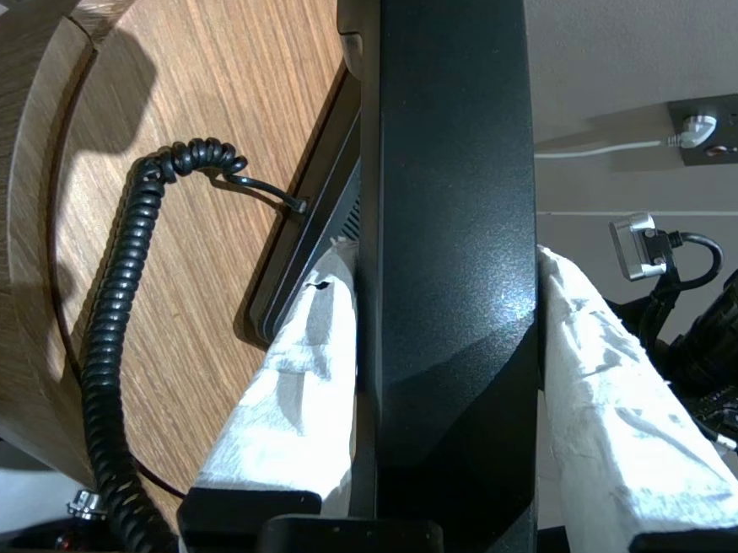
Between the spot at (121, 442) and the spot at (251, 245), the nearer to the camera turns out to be the spot at (121, 442).
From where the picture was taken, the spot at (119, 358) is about 26 centimetres away.
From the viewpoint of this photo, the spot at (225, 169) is 30 centimetres away.
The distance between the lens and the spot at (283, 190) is 32 centimetres.
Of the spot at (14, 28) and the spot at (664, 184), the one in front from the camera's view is the spot at (14, 28).
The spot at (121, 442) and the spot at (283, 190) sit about 16 centimetres from each other.
